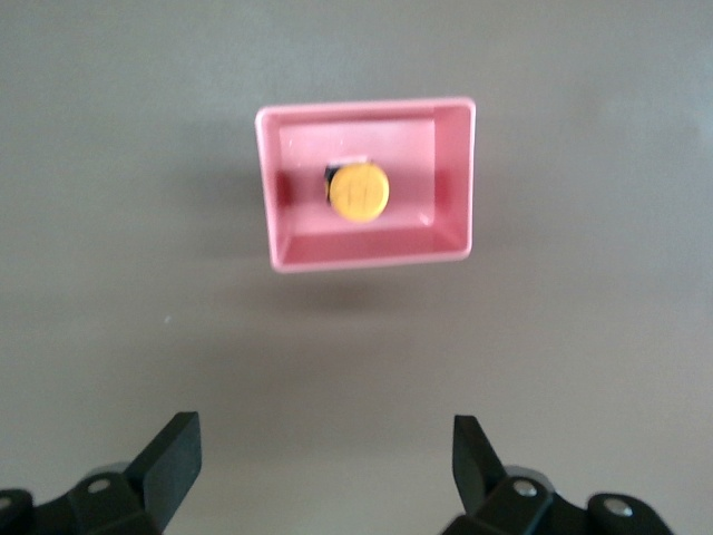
**Question:** For this image, determine the depth of the point at (152,224).
A. 350 mm
B. 78 mm
C. 212 mm
D. 129 mm
**Answer:** A

**Question:** Distance of the point at (569,382) from the lens?
A. 649 mm
B. 206 mm
C. 302 mm
D. 442 mm
**Answer:** D

**Question:** So how far away from us is the point at (437,361) in this picture?
A. 417 mm
B. 687 mm
**Answer:** A

**Question:** Please give distance of the point at (638,126) from the point at (609,409).
A. 96 mm
B. 166 mm
C. 290 mm
D. 55 mm
**Answer:** C

**Question:** Ranking the point at (609,409) and the point at (196,20) by distance from the camera, which comes out farther?
A. the point at (196,20)
B. the point at (609,409)
**Answer:** B

**Question:** The point at (680,292) — depth?
A. 284 mm
B. 425 mm
**Answer:** B

